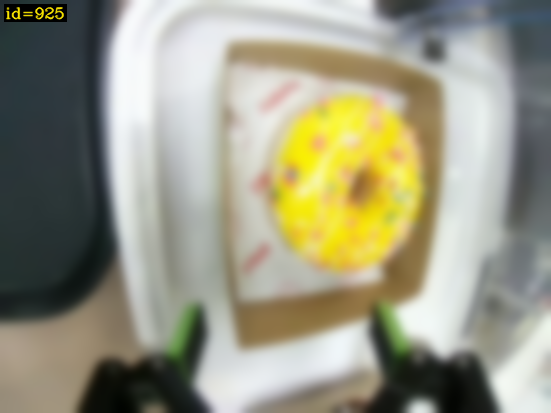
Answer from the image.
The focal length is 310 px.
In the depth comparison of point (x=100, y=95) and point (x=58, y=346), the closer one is point (x=100, y=95).
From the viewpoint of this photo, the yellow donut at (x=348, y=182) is 14.2 cm away.
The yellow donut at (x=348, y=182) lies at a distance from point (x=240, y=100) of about 6.5 cm.
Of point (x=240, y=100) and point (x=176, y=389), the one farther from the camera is point (x=240, y=100).
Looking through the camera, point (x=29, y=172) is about 11.9 cm away.
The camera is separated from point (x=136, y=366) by 9.7 cm.
